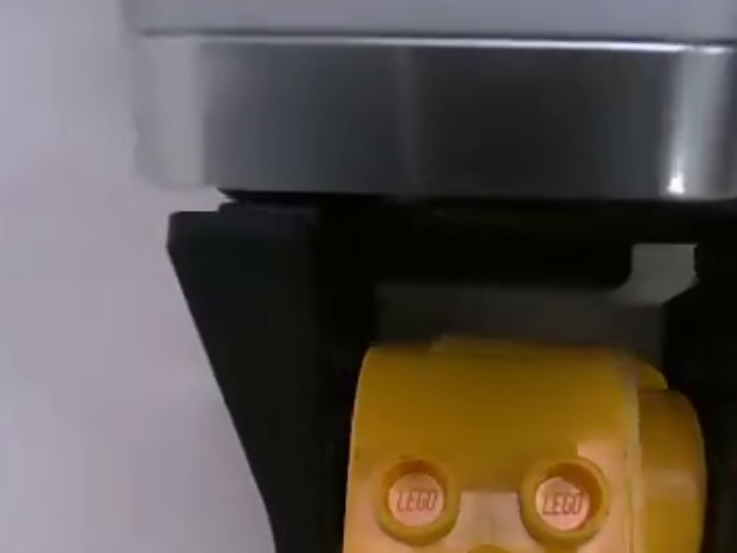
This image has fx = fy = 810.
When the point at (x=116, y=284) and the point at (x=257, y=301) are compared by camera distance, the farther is the point at (x=116, y=284).
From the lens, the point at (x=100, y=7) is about 0.229 m away.
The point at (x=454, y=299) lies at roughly 0.173 m from the camera.
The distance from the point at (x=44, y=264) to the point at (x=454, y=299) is 0.091 m.
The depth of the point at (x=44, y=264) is 0.188 m.
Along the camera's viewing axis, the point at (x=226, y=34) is 0.072 m out.
